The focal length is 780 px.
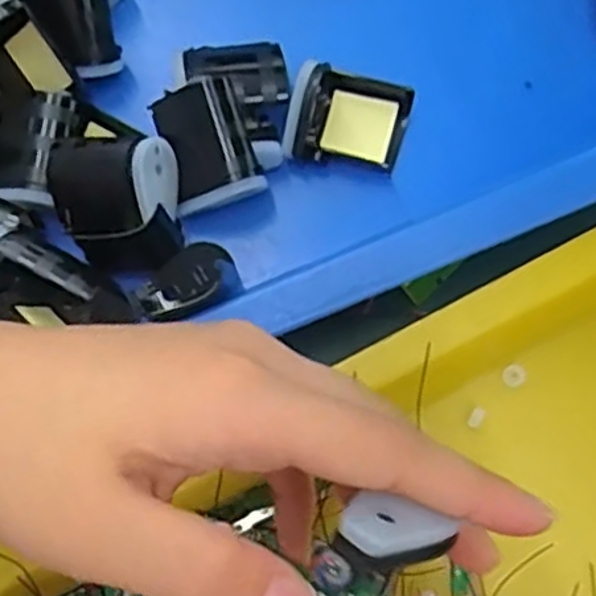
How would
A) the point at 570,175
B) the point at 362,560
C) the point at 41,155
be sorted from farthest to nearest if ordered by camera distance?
1. the point at 41,155
2. the point at 570,175
3. the point at 362,560

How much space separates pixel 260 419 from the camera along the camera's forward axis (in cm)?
16.1

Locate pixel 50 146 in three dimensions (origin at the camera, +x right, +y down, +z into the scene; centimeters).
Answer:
(-8.9, -5.4, 28.5)

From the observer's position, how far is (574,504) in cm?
26.9

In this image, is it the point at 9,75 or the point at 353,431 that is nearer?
the point at 353,431

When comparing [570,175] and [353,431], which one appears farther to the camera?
[570,175]

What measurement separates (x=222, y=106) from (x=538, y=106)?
12.1cm

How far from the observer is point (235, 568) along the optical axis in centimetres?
15.2

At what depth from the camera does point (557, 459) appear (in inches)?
10.76

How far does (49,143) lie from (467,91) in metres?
0.158

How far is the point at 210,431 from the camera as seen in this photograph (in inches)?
6.27

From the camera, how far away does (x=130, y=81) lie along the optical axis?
1.051 feet

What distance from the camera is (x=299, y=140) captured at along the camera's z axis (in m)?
0.290

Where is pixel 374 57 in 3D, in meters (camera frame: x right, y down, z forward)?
(0.030, -0.093, 0.315)

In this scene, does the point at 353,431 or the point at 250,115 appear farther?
the point at 250,115

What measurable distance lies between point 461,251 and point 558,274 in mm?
35

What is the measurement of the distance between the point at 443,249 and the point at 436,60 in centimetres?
9.8

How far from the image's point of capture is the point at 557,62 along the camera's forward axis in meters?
0.308

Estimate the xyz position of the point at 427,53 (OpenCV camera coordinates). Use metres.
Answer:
(0.051, -0.095, 0.316)

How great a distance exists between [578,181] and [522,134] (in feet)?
0.173

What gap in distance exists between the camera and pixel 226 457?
163 mm

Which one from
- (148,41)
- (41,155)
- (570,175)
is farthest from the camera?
(148,41)

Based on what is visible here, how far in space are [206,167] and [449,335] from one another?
104mm
